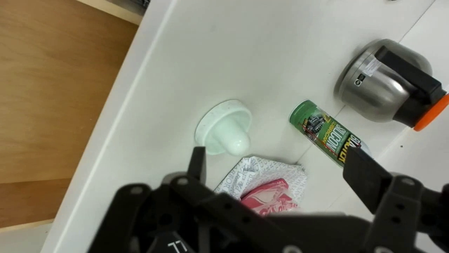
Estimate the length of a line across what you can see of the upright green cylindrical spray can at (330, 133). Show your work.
Actual span ≈ 6.4 cm
Edge pixels: (319, 147), (339, 122)
Span in pixels = √((339 - 319)² + (147 - 122)²) = 32 px
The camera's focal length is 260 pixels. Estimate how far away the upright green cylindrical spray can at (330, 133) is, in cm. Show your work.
Depth = focal length × actual span / span in pixels = 260 × 6.4 / 32 = 52.0 cm
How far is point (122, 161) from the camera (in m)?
0.350
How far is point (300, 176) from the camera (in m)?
0.768
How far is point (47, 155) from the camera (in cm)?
46.9
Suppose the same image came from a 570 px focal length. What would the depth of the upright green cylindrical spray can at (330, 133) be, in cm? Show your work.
Depth = focal length × actual span / span in pixels = 570 × 6.4 / 32 = 114.0 cm
